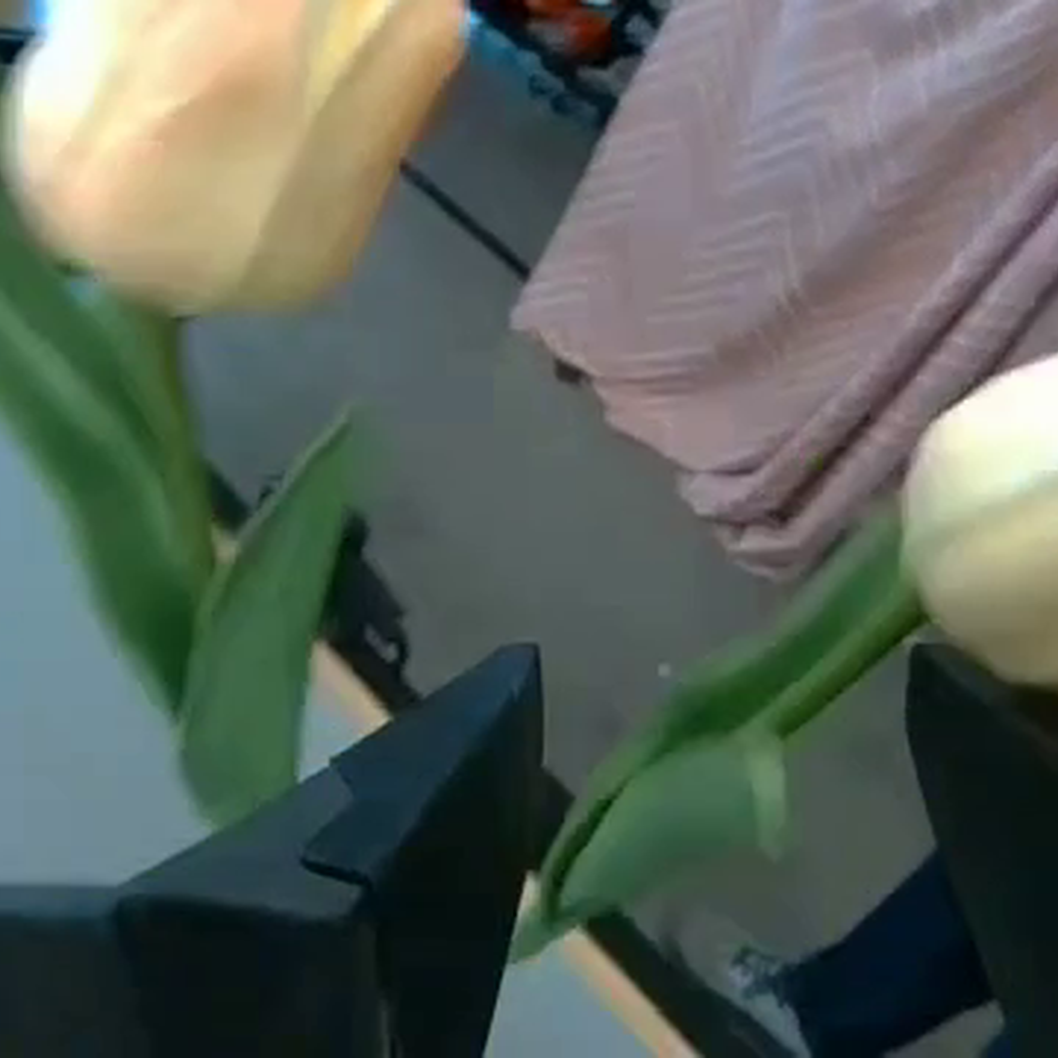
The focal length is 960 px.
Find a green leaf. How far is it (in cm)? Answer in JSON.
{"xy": [245, 695], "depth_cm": 14.5}
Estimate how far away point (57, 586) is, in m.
0.381
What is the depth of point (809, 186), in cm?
183.7
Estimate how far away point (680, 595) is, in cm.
191.5
